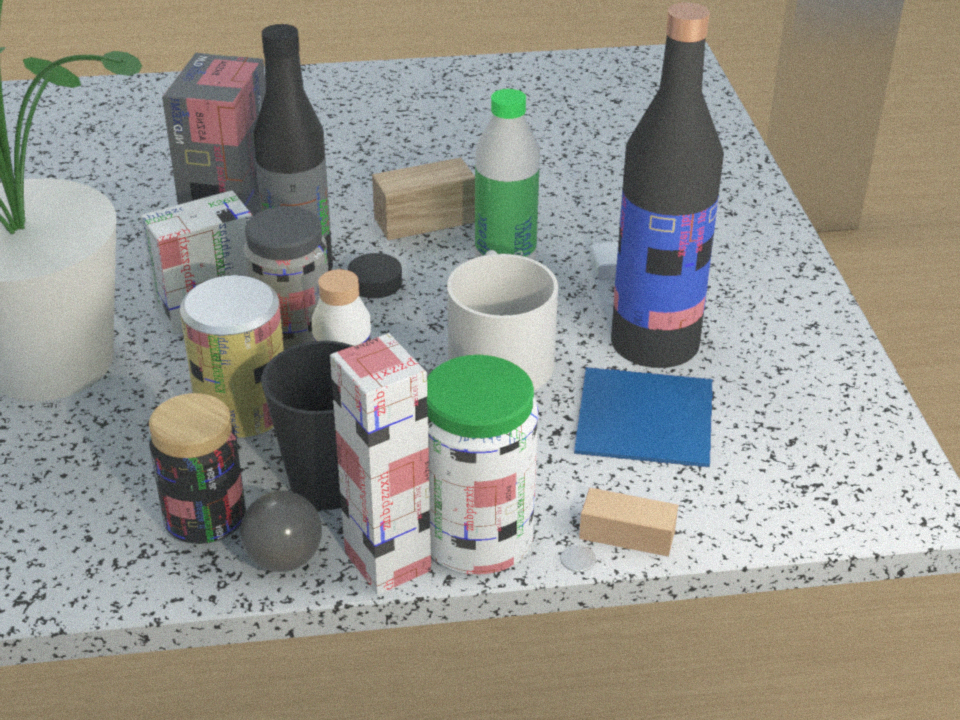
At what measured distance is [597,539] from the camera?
103.8 cm

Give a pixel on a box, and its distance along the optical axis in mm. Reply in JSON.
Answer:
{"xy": [628, 521], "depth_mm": 1020}

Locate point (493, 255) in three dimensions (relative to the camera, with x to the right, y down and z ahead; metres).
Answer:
(0.011, -0.086, 1.189)

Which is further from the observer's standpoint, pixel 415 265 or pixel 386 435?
pixel 415 265

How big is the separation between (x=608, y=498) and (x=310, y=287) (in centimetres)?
29.9

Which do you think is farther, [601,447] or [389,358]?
[601,447]

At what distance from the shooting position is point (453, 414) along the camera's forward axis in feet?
3.060

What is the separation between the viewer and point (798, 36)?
237.1 centimetres

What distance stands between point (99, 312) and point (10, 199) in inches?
4.33

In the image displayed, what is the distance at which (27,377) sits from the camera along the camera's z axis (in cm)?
114.3

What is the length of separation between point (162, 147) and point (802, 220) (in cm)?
65.1

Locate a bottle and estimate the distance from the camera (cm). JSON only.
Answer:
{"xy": [668, 207], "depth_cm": 110.4}

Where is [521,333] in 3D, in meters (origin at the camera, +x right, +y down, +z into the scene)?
(0.033, -0.021, 1.133)

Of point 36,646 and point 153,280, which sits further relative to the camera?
point 153,280

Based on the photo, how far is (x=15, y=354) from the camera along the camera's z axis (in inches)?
44.19

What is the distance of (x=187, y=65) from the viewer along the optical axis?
1265 mm

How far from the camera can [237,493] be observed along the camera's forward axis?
102.7 centimetres

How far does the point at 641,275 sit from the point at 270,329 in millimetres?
298

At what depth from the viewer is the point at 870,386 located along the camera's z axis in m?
1.184
